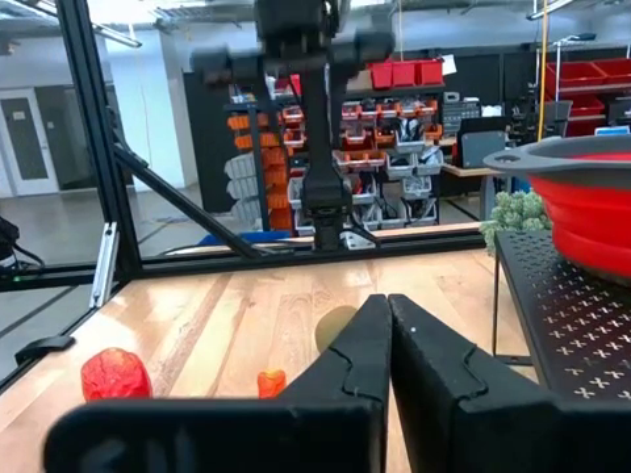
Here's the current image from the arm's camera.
<question>How far from the camera would you say the surface at 19,138 is? Use centimetres.</question>
<answer>516</answer>
<question>depth check: the surface at 498,126 vs the surface at 571,74, which is farther</question>
<answer>surface at 571,74</answer>
<question>Please determine how far apart the surface at 376,154 and the surface at 622,68 are. Use centimetres.</question>
<answer>409</answer>
<question>the depth at the surface at 505,45? Use centimetres.</question>
<answer>478</answer>
<question>Order the surface at 521,44 and the surface at 376,154 by distance to the camera: which is closest?</question>
<answer>surface at 376,154</answer>
<question>Determine the distance from the surface at 571,74 to the surface at 521,44. Use centimetres.</question>
<answer>69</answer>
<question>What's the camera's distance to the surface at 622,68? Use centimetres.</question>
<answer>471</answer>
